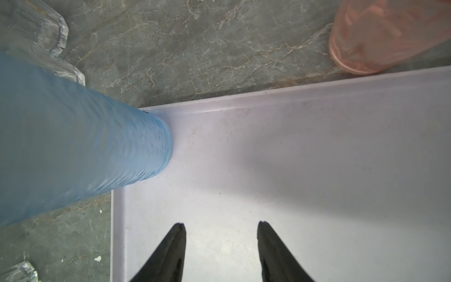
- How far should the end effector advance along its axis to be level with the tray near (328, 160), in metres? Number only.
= 0.049
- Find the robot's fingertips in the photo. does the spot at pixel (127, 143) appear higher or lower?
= higher
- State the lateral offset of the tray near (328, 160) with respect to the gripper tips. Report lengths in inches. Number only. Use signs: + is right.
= +3.6
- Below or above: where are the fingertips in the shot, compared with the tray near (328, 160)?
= below
